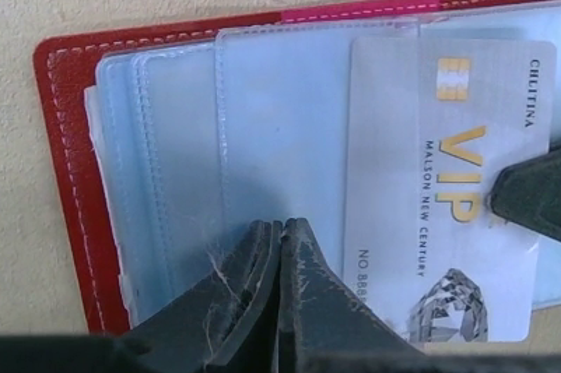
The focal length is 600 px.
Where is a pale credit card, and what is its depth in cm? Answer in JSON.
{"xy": [449, 97], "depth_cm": 15.6}
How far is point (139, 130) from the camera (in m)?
0.14
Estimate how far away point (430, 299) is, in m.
0.17
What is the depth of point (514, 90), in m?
0.16
